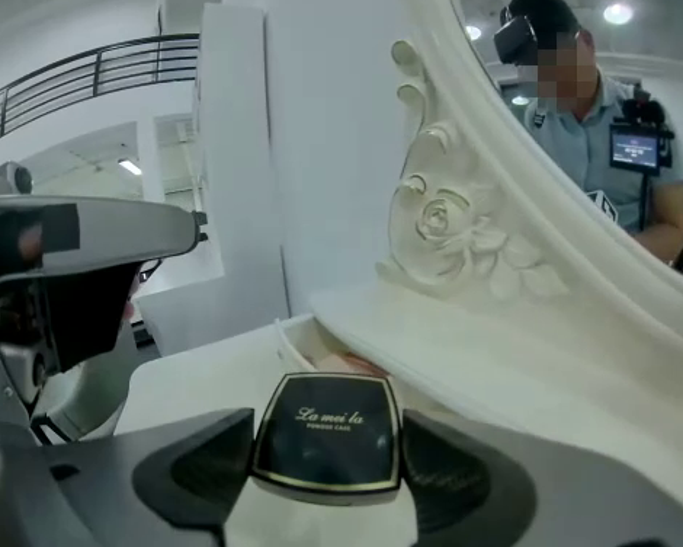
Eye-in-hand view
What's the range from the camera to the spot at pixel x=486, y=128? 6.2 in
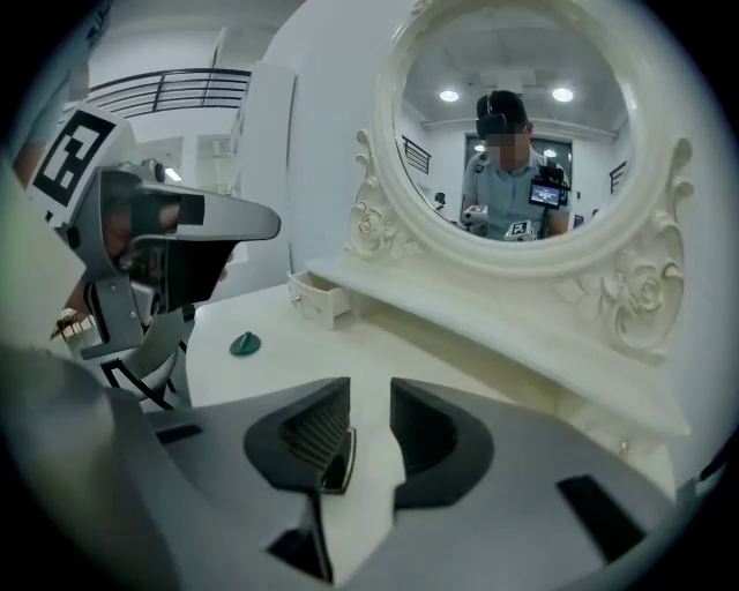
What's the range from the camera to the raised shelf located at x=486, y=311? 8.9 in
